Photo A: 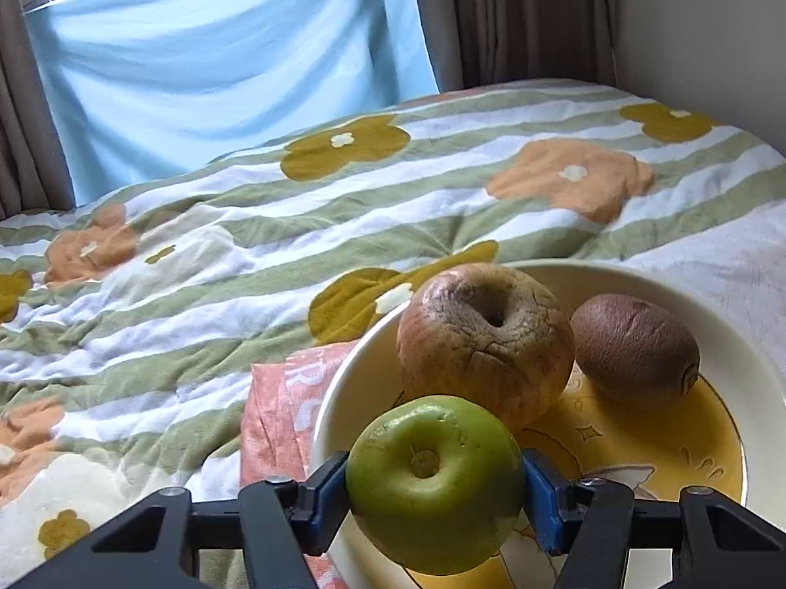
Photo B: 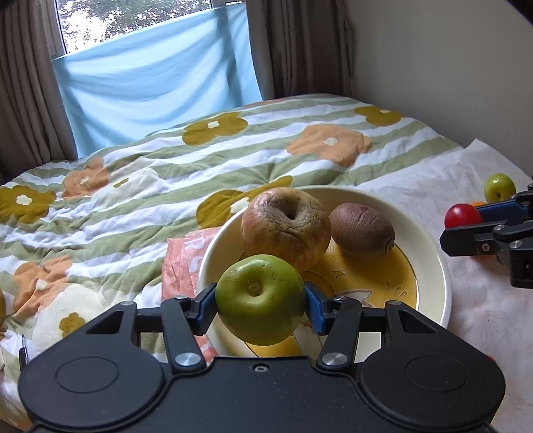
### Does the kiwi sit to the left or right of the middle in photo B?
Right.

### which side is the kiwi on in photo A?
Right.

